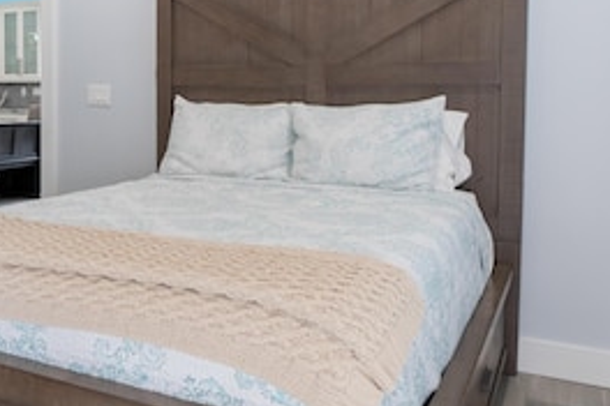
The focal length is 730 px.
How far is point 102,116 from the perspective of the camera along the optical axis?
398cm

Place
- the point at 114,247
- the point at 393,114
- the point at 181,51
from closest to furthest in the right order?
the point at 114,247 → the point at 393,114 → the point at 181,51

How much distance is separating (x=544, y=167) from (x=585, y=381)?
0.87 meters

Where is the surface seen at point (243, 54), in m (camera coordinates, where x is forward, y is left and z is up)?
(3.58, 0.31, 0.74)

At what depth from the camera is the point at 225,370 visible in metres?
1.46

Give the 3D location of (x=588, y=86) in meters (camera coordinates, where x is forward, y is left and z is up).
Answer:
(3.22, -1.08, 0.48)

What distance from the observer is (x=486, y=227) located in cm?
317

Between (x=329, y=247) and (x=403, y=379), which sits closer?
(x=403, y=379)

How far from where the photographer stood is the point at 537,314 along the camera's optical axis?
3416 millimetres

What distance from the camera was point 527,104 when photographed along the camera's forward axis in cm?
329

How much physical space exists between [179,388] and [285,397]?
0.22 m

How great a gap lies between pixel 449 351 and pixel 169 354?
31.9 inches

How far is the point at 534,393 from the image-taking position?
10.6ft

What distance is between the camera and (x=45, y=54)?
4.02 m

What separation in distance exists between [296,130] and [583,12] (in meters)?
1.21

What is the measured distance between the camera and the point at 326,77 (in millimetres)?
3440

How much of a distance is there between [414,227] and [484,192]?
1117mm

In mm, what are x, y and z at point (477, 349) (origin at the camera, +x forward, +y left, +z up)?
(2143, -427, -377)

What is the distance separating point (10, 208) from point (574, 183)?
7.40ft

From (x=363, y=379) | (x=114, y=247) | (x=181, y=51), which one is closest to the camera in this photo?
(x=363, y=379)

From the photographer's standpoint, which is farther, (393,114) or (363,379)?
(393,114)

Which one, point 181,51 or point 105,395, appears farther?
point 181,51

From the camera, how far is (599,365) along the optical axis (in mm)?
3352
